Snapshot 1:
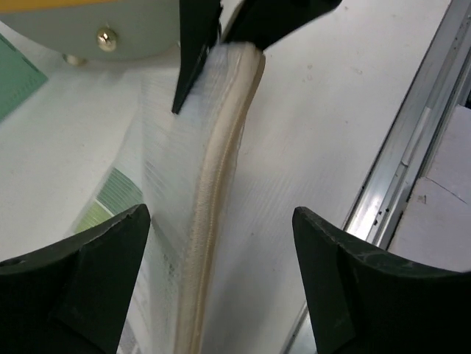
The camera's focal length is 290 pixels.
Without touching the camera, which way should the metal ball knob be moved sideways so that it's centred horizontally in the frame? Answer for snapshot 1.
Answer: right
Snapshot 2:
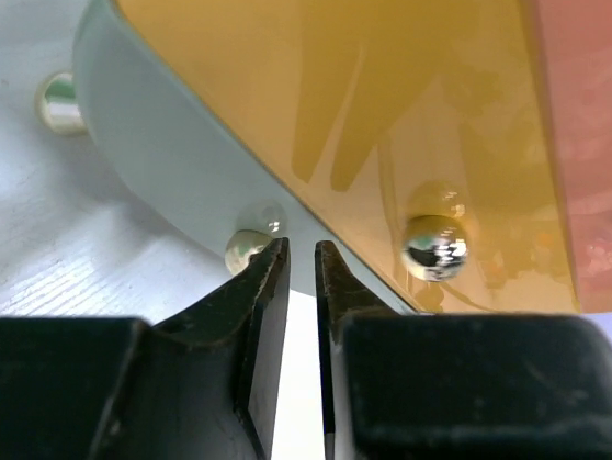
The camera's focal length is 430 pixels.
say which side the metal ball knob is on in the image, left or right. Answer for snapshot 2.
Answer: right
